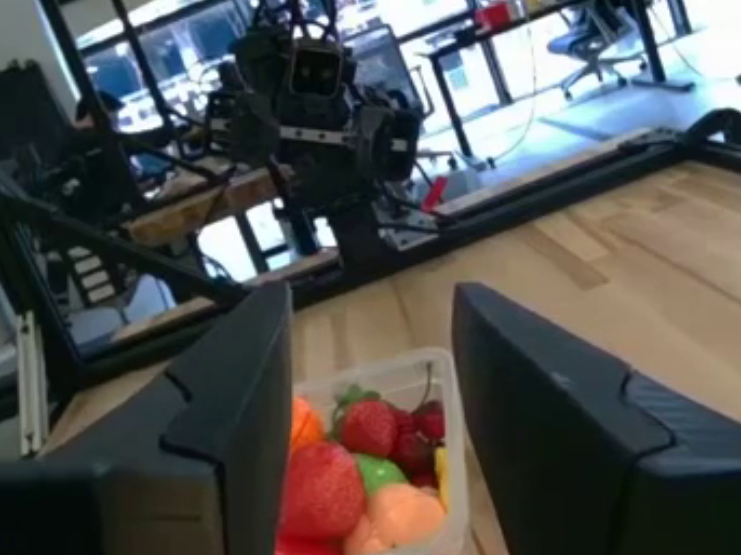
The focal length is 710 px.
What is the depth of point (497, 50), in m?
4.282
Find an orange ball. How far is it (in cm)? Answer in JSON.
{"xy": [405, 508], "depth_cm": 32.1}
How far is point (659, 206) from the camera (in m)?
0.676
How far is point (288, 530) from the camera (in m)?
0.318
